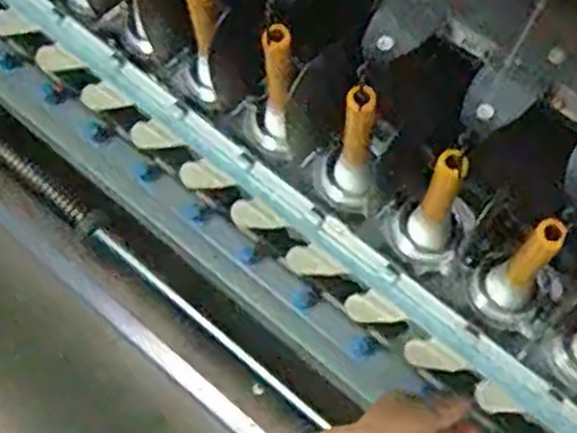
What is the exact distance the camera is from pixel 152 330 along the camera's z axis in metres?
1.523

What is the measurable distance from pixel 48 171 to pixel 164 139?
0.652 m

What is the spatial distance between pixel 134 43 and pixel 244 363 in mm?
911

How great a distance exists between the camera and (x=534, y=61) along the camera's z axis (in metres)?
0.468

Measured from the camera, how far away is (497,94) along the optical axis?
475 millimetres

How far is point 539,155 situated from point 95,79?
0.491 meters

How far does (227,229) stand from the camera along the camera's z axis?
2.753 feet

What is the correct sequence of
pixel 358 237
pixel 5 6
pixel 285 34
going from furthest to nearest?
pixel 5 6, pixel 358 237, pixel 285 34

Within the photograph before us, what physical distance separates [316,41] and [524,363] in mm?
265

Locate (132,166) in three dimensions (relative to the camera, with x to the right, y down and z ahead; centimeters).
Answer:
(-16.5, -5.3, 85.5)

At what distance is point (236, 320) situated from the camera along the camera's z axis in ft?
4.711

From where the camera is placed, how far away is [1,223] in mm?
1536

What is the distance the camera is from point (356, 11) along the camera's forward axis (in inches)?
20.45

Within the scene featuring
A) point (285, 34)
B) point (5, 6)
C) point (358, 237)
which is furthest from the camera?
point (5, 6)

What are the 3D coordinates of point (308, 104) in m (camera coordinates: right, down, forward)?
(0.015, -0.080, 0.577)

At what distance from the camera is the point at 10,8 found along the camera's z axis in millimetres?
855

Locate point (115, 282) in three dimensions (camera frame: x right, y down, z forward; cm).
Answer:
(-32.2, 12.3, 150.7)

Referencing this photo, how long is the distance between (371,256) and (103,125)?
38.7 centimetres

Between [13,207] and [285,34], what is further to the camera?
[13,207]

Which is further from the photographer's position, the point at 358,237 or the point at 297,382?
the point at 297,382

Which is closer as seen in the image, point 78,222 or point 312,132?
point 312,132

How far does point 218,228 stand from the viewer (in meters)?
0.843

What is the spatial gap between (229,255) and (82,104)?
0.744ft
